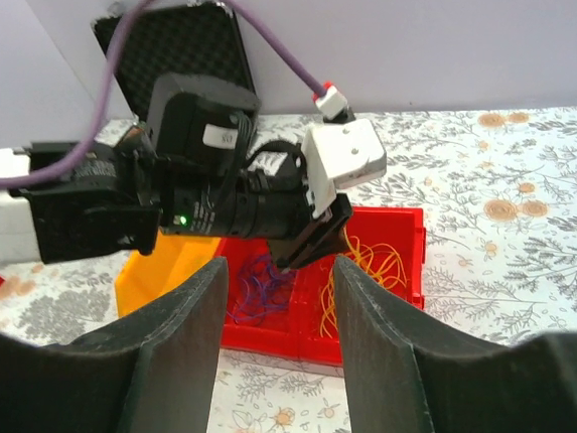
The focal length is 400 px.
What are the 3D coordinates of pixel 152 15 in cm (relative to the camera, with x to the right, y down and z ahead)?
(-24.0, -35.4, 68.9)

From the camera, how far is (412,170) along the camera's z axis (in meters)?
0.614

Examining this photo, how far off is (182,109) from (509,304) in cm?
40.2

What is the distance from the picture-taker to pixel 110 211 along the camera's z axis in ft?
0.821

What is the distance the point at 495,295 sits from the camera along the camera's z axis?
450 millimetres

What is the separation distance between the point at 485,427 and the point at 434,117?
2.348 ft

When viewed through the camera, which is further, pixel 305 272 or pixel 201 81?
pixel 305 272

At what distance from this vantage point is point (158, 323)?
0.083m

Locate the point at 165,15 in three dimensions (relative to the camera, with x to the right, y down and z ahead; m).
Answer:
(-0.214, -0.350, 0.680)

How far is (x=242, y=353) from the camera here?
0.473 m

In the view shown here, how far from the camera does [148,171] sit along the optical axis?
10.61 inches

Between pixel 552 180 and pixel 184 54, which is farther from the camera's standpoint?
pixel 184 54

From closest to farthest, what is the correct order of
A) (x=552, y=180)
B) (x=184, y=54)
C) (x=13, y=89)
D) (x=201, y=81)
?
1. (x=201, y=81)
2. (x=552, y=180)
3. (x=184, y=54)
4. (x=13, y=89)

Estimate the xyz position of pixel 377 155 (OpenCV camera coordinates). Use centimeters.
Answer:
(6.3, -4.4, 28.4)

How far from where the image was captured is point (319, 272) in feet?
1.519

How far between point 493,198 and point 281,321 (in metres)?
0.333

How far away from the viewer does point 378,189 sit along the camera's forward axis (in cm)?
60.4

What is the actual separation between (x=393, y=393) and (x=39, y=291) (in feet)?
2.300

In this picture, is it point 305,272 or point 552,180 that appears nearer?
point 305,272

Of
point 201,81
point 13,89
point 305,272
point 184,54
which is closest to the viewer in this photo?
point 201,81

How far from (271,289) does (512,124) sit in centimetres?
46.8

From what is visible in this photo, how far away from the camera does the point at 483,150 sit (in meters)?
0.609

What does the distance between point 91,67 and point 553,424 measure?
1012 mm
